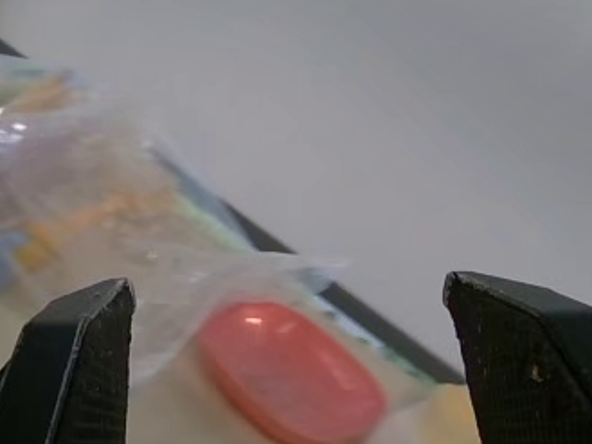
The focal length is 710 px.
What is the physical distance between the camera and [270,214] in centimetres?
76.4

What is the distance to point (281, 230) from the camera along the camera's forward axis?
0.76 meters

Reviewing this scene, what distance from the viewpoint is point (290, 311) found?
61.0 cm

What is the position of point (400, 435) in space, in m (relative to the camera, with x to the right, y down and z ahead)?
(0.075, 0.156, 0.521)

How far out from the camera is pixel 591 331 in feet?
0.25

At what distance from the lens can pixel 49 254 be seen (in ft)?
1.57

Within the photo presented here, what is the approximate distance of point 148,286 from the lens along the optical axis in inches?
20.07

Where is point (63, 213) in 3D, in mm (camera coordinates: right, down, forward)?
(-173, -7, 518)

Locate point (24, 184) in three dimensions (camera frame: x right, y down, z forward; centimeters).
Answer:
(-20.0, -2.9, 50.9)

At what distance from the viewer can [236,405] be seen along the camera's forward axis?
0.49m

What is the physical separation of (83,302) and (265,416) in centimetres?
41.5

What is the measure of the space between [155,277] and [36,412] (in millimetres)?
461

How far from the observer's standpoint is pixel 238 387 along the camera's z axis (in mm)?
485

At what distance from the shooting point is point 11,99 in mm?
554
